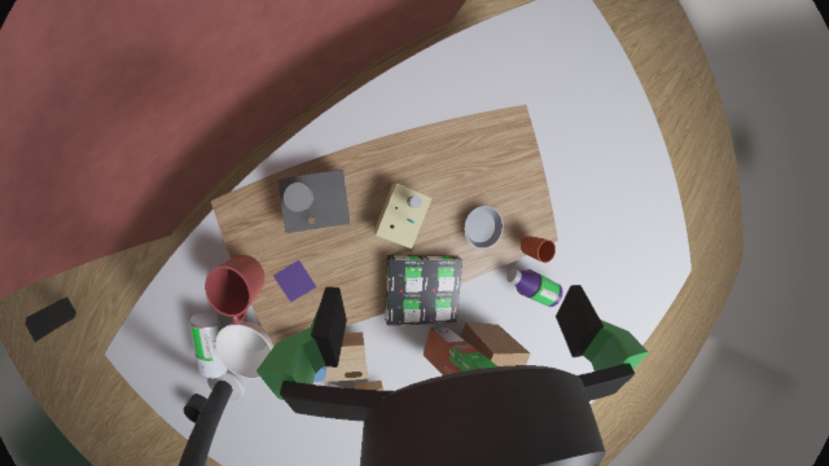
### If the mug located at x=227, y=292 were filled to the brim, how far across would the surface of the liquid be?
3.1 inches

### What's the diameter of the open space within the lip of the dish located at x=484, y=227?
3.1 inches

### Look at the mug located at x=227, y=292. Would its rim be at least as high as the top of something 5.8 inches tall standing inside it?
No

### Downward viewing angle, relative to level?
75 degrees

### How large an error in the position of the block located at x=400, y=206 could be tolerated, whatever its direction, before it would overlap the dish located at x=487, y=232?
3.3 inches

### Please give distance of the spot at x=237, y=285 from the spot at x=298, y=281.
4.9 inches

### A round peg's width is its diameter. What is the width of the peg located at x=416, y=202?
0.8 inches

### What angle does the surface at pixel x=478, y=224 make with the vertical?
90 degrees

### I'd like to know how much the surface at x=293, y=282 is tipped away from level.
0 degrees

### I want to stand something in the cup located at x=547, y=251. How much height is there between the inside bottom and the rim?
2.6 inches

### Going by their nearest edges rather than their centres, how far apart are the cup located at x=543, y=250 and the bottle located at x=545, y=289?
1.0 inches

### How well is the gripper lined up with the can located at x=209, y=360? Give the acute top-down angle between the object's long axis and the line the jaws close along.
84 degrees

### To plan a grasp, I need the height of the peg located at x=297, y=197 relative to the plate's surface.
0.9 inches

